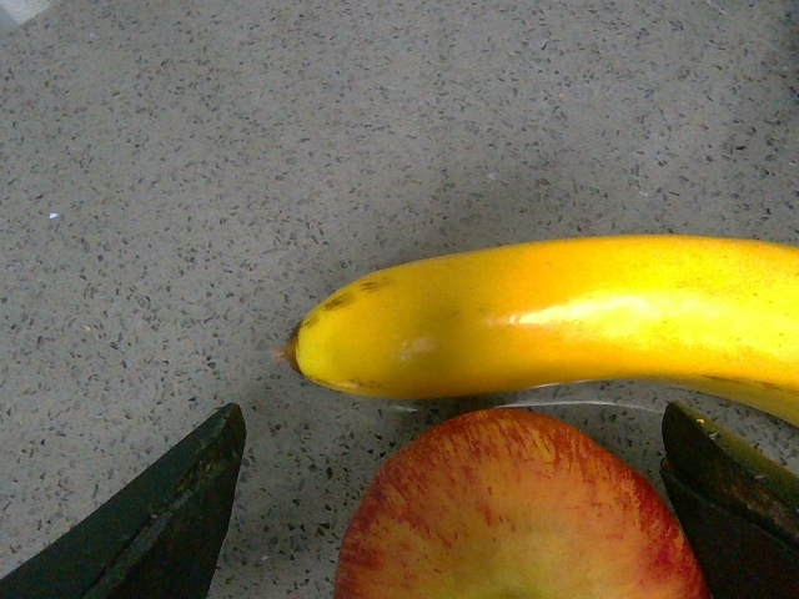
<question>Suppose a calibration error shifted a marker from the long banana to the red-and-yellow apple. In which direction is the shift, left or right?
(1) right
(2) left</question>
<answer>2</answer>
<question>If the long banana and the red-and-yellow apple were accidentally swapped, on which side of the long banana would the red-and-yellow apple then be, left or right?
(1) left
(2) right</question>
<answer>2</answer>
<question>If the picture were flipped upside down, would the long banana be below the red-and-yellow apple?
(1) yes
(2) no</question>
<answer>1</answer>
